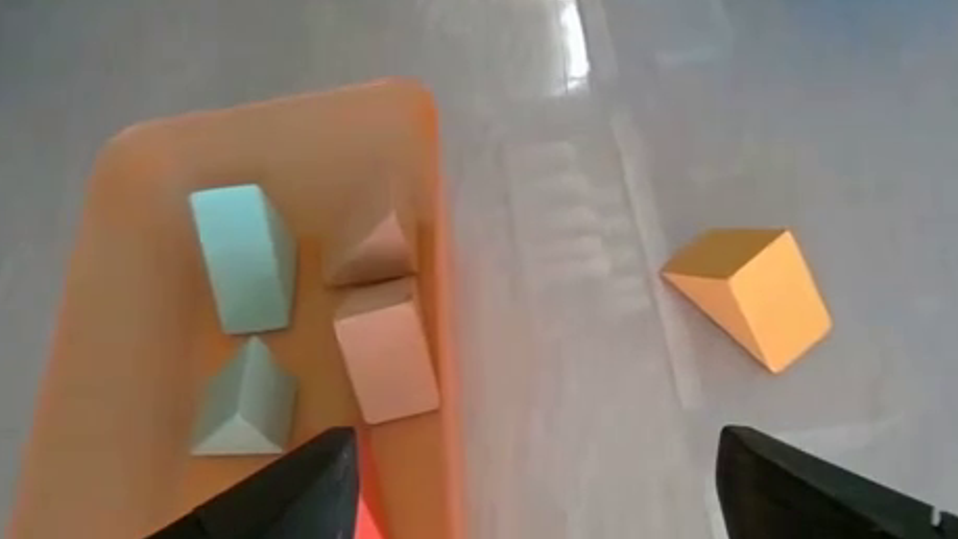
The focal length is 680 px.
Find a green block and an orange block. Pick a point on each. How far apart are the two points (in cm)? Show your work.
Green block: pixel (247, 243), depth ≈ 26.7 cm
Orange block: pixel (739, 270), depth ≈ 22.7 cm
Gap in the image plane ≈ 17.8 cm
Depth gap = 26.7 - 22.7 = 4.0 cm
Total distance = √(gap in the image plane² + depth gap²) = √(17.8² + 4.0²) = 18.2 cm
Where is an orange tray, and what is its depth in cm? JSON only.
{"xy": [113, 475], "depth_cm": 22.7}
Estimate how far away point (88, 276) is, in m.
0.227
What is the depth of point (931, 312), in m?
0.242
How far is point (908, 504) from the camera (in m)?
0.077
